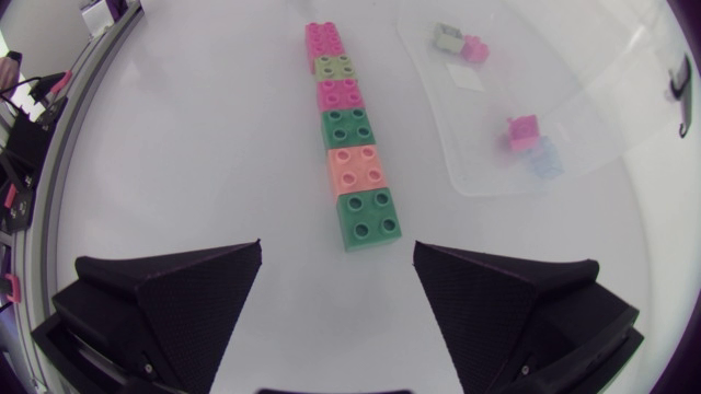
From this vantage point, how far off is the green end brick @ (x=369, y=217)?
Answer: 14.1 cm.
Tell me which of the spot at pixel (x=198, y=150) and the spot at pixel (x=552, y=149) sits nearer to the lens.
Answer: The spot at pixel (x=198, y=150).
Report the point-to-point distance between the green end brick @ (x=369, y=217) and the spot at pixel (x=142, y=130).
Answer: 21.3 cm.
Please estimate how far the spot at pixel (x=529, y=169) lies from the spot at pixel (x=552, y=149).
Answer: 7.0 cm.
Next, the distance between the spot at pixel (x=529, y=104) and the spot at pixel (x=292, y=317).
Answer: 34.4 cm.
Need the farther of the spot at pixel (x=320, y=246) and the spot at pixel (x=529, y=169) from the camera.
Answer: The spot at pixel (x=529, y=169).
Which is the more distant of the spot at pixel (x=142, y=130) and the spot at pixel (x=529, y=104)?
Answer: The spot at pixel (x=529, y=104).
